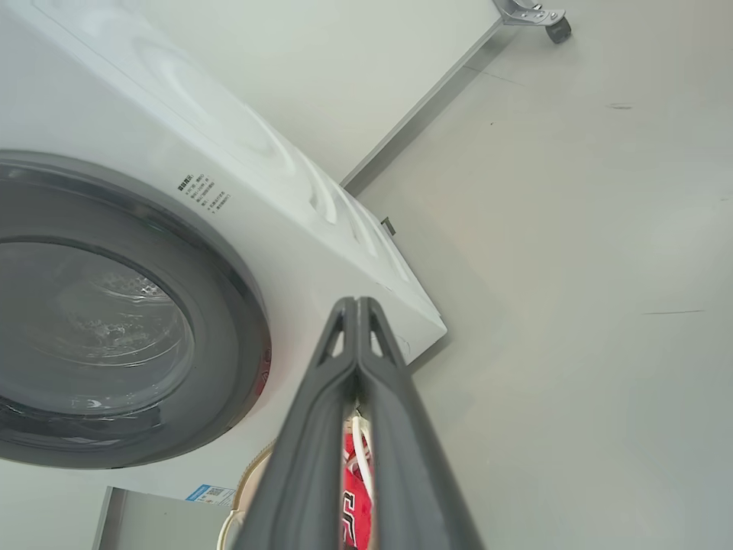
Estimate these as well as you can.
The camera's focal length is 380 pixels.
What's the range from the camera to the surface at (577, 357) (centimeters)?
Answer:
47.0 centimeters
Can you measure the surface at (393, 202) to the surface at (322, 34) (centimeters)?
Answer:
39.3 centimeters
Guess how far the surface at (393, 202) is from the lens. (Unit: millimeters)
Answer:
958 millimeters
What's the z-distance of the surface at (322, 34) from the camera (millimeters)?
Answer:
834 millimeters
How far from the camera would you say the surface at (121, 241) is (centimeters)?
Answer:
34.9 centimeters
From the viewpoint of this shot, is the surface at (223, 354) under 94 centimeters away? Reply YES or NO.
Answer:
YES
